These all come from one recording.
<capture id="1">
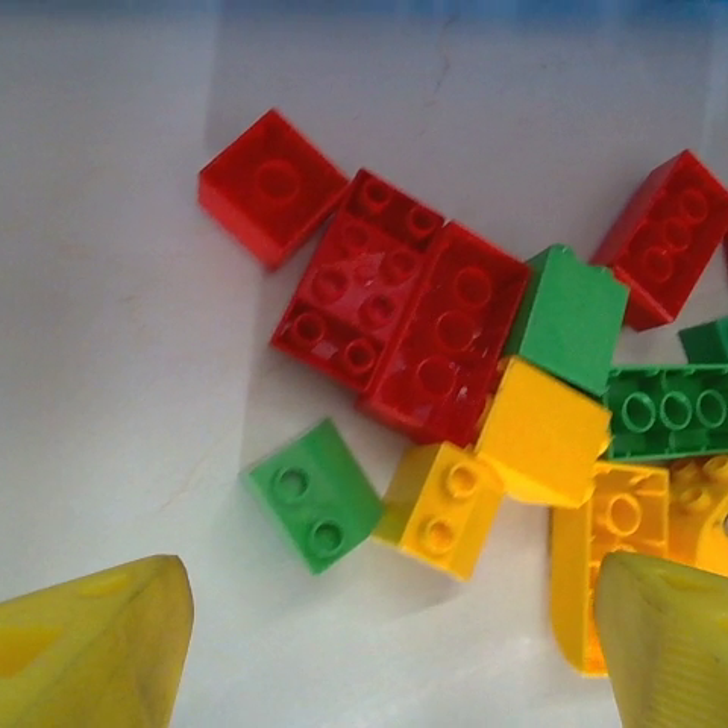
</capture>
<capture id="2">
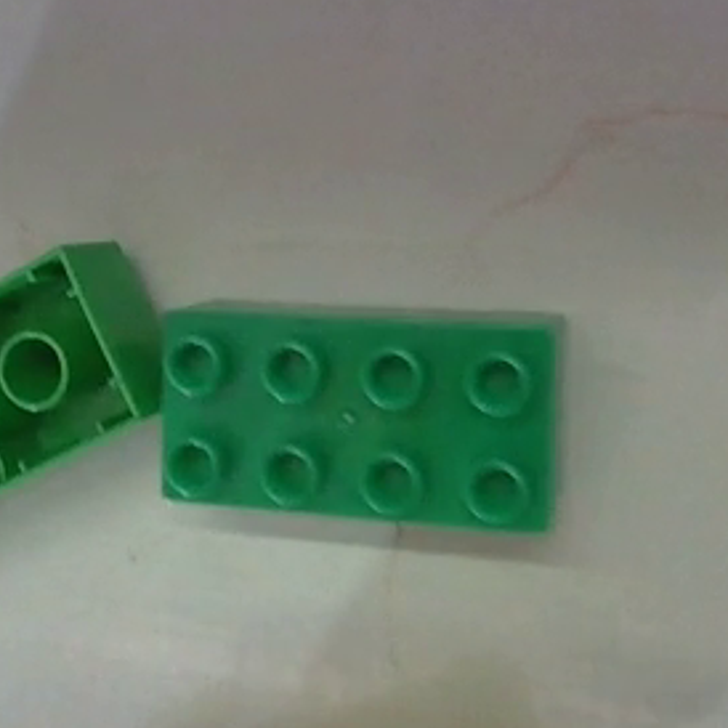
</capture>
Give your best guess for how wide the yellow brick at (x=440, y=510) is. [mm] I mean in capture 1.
33 mm
